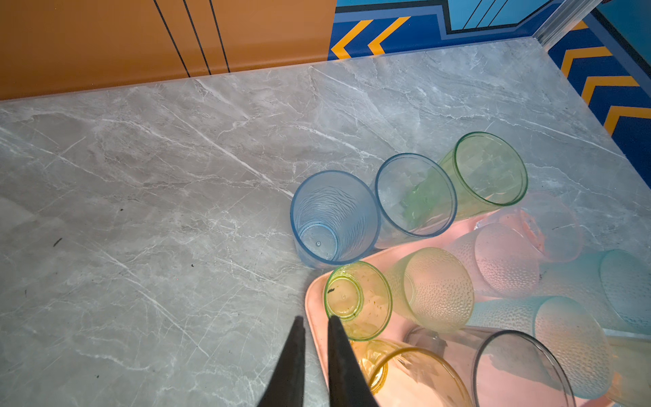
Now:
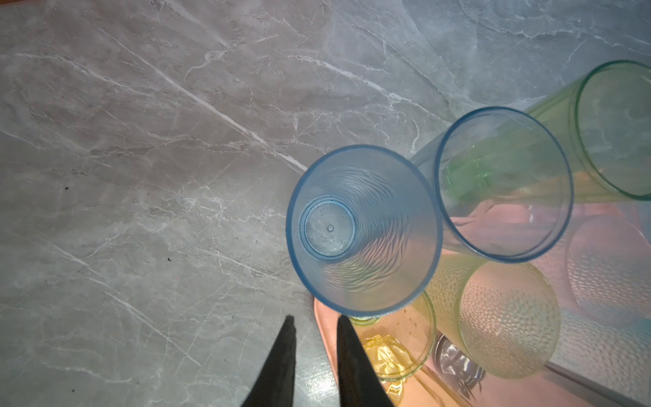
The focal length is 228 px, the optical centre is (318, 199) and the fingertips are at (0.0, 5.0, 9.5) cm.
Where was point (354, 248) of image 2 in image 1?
[337, 257]
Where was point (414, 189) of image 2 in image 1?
[366, 197]
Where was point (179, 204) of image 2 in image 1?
[204, 223]
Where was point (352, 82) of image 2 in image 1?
[334, 143]
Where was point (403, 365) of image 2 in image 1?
[372, 339]
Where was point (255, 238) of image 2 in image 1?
[261, 251]
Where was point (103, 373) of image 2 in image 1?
[126, 361]
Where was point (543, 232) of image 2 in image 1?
[444, 223]
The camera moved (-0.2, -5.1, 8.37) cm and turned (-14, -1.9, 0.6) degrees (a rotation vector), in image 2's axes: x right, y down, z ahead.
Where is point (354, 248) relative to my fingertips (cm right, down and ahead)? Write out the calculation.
Same point in image 1: (337, 257)
Lens distortion: small
Corrected for the turn = (337, 257) rotated by (14, 1.9, -0.6) degrees = (344, 200)
Parallax in y = 200 − 248 = -48 px
Pixels from centre = 200 − 199 = 1 px
Depth = (focal length × move down − pixels from centre × move ahead) ÷ parallax = (228 × (-5.1) − 1 × 8.37) ÷ (-48) = (-1162.8 − 8.37) ÷ (-48) = -1171.17 ÷ (-48) = 24.4 cm
Right of the camera ≈ 3.8 cm
Down from the camera ≈ 4.8 cm
Offset = (right, down, depth) − fingertips = (3.8, 4.8, 24.4) − (0.0, 5.0, 9.5) = (3.8, -0.2, 14.9) cm
Is that point where the fingertips would close? no
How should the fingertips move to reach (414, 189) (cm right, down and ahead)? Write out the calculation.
Same point in image 1: (366, 197)
Lens distortion: small
Corrected for the turn = (366, 197) rotated by (14, 1.9, -0.6) degrees = (375, 139)
Parallax in y = 139 − 189 = -50 px
Pixels from centre = 139 − 199 = -60 px
Depth = (focal length × move down − pixels from centre × move ahead) ÷ parallax = (228 × (-5.1) − (-60) × 8.37) ÷ (-50) = (-1162.8 − (-502.2)) ÷ (-50) = -660.6 ÷ (-50) = 13.2 cm
Right of the camera = (x − centre x) × depth ÷ focal length = (414 − 318) × 13.2 ÷ 228 = 5.6 cm
Down from the camera = (y − centre y) × depth ÷ focal length = (189 − 199) × 13.2 ÷ 228 = -0.6 cm
Offset = (right, down, depth) − fingertips = (5.6, -0.6, 13.2) − (0.0, 5.0, 9.5) = (5.6, -5.6, 3.7) cm
Is that point where the fingertips would close? no
